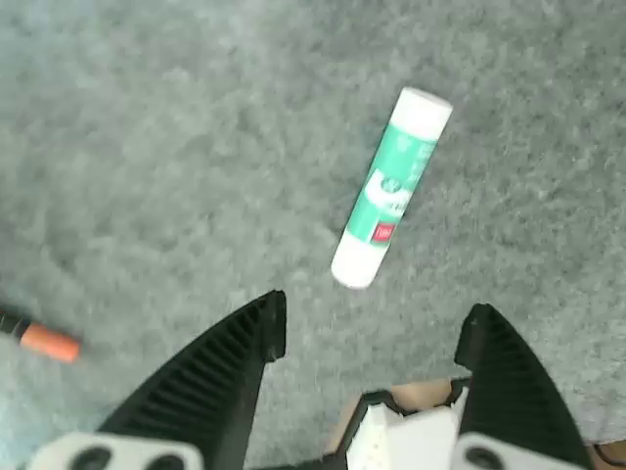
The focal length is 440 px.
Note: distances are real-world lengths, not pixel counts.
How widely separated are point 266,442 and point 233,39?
22.5 centimetres

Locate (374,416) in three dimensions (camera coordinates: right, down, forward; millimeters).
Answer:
(29, 102, 249)

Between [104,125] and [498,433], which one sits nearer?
[498,433]

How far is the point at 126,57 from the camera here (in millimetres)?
160

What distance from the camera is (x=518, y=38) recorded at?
162 mm

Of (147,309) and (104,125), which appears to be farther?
(147,309)

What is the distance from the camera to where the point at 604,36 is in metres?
0.163

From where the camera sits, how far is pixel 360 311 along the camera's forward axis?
8.73 inches

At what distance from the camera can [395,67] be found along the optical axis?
0.165m

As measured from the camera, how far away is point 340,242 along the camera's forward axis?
0.195 m

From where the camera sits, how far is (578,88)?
6.75 inches

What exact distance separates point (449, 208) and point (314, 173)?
62 mm

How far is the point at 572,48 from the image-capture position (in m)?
0.164

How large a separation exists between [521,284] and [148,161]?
0.180 metres

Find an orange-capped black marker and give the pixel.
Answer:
[37, 338]

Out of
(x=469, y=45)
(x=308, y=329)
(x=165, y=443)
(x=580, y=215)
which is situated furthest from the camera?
(x=308, y=329)

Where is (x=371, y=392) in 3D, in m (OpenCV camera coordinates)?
(0.028, 0.089, 0.251)

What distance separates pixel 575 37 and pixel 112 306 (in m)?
0.228
